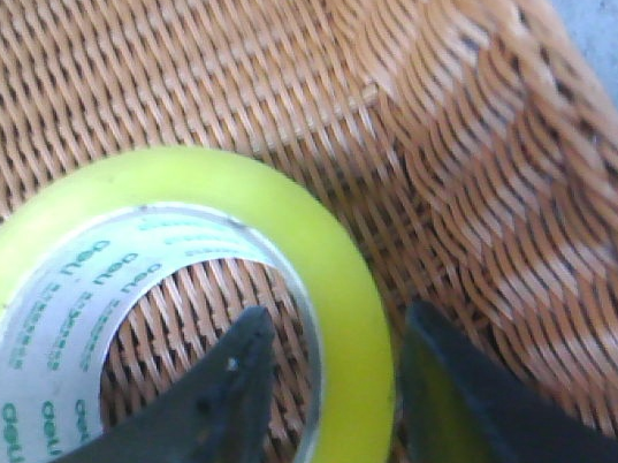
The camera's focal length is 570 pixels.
- Where, left or right, would the brown wicker basket at (419, 89) be in a left-right mirrored copy of the picture?
- left
- If you stood in front of the camera looking at it, would the brown wicker basket at (419, 89) be on your left?
- yes
- After a horizontal flip of this photo, the tape at (53, 282) would be on which side of the gripper: left or right?
- right
- Which side edge, right or left, would the tape at (53, 282) leave the frame through if it took the shortest horizontal path out?
- left
